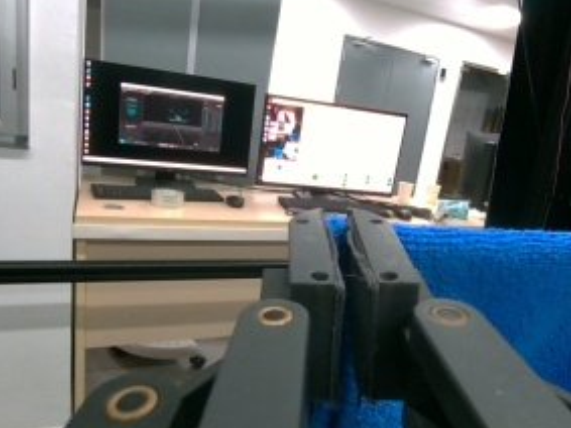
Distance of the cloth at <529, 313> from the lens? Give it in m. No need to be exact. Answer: 0.15
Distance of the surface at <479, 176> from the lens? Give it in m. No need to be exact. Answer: 2.31
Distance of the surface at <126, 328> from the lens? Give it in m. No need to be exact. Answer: 1.33
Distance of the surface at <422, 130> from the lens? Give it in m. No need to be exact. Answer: 5.71
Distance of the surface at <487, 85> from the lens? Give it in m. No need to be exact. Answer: 6.28
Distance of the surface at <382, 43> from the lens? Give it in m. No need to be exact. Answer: 5.14
